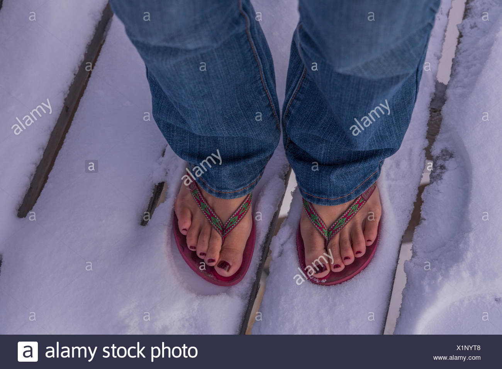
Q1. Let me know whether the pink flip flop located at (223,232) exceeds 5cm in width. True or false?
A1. true

